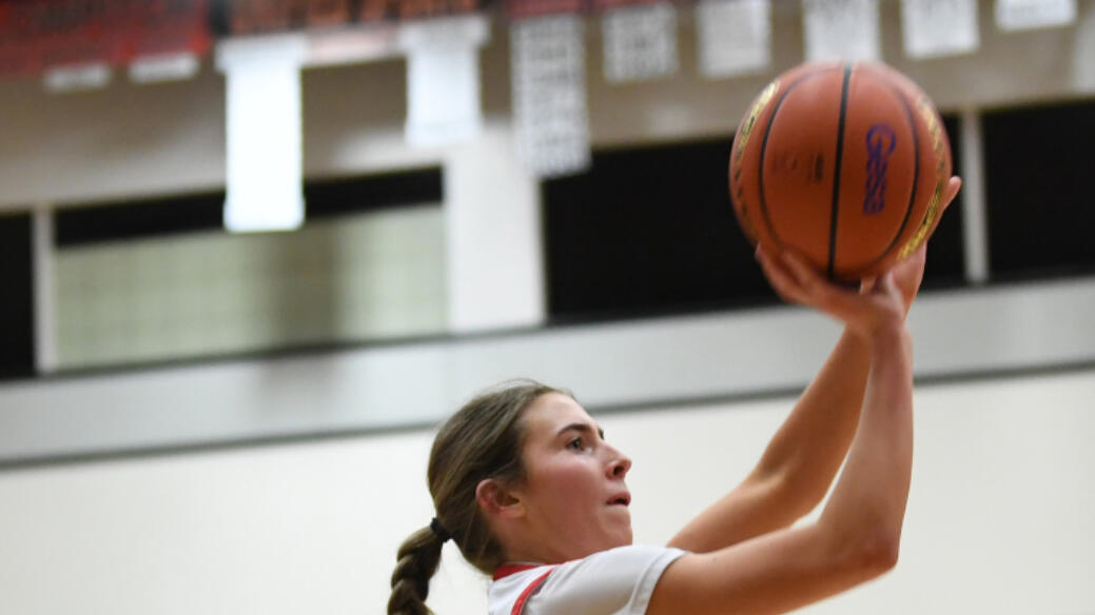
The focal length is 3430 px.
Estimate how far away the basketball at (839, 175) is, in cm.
448.4
